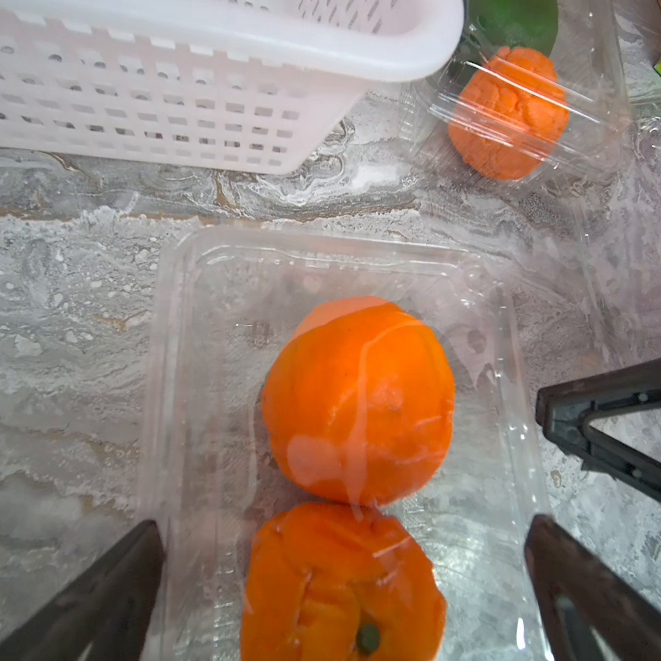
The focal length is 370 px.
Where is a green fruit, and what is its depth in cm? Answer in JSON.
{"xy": [513, 23], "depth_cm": 22.9}
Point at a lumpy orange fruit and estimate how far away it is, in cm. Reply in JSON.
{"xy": [506, 90], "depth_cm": 20.7}
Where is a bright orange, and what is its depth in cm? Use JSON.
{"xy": [341, 570], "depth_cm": 11.2}
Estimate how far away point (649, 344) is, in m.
0.265
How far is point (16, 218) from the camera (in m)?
0.164
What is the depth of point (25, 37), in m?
0.103
